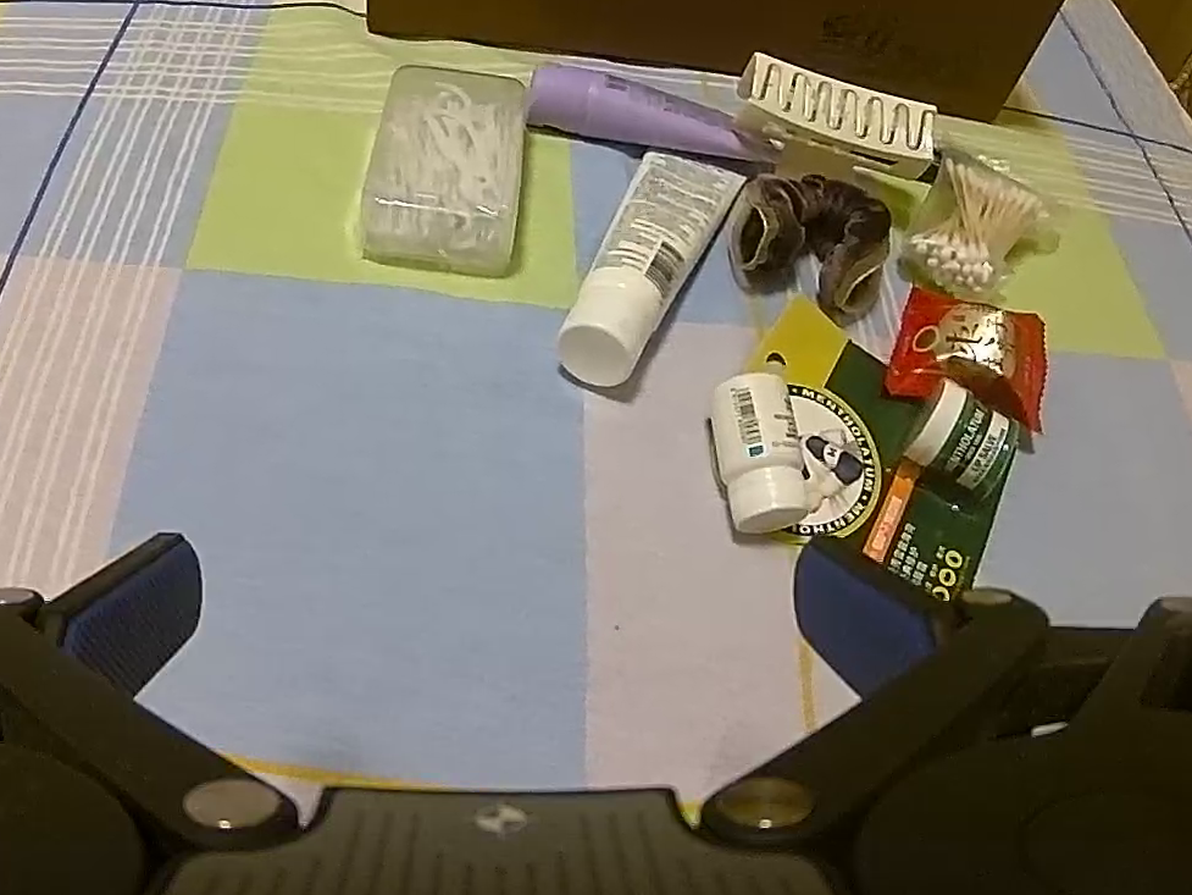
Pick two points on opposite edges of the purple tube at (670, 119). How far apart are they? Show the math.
Actual size ~ 9.9 cm
Endpoints: (530, 93), (760, 137)
Size in pixels = sqrt((760 - 530)**2 + (137 - 93)**2) = 234 px
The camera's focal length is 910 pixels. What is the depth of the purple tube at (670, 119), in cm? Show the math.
Depth = focal length * actual size / size in pixels = 910 * 9.9 / 234 = 38.5 cm
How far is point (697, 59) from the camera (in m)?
0.422
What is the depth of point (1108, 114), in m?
0.469
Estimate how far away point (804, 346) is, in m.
0.327
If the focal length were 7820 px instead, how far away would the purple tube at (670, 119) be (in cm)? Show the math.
Depth = focal length * actual size / size in pixels = 7820 * 9.9 / 234 = 330.8 cm
